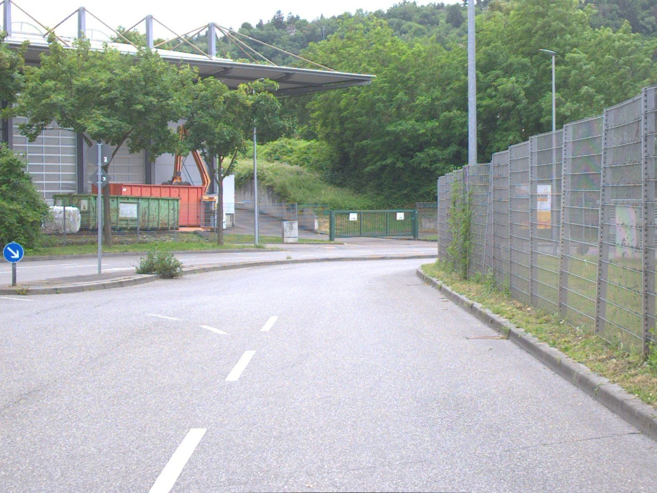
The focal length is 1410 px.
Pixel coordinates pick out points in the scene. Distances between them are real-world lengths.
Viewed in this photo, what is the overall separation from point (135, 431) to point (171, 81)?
4933 centimetres

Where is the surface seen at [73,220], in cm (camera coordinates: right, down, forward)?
(-1197, -119, 6624)

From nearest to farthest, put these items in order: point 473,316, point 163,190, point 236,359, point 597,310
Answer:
point 236,359, point 597,310, point 473,316, point 163,190

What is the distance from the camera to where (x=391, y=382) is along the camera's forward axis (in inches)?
513

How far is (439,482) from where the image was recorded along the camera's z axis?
820 centimetres

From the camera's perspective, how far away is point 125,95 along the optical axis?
5716 centimetres

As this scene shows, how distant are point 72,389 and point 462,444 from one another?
4195 mm

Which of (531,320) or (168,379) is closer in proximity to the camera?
(168,379)

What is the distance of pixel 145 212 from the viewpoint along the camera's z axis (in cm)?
6988

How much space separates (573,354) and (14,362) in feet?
18.8

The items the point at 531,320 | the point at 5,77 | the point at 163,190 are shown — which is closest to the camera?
the point at 531,320

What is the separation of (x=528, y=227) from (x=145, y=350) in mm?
8232

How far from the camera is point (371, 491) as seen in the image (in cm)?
792

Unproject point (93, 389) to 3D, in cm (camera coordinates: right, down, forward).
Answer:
(-206, 124, 1236)

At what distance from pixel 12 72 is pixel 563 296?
36.6 meters

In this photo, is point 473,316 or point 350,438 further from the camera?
point 473,316

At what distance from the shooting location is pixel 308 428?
10.2 m

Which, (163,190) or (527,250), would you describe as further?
(163,190)

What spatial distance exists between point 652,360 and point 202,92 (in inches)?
2168

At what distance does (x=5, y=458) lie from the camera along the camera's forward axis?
8.79 m

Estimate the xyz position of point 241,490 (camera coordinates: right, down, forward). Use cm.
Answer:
(-49, 136, 791)

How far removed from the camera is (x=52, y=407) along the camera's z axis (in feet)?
36.6

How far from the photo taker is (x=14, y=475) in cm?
831
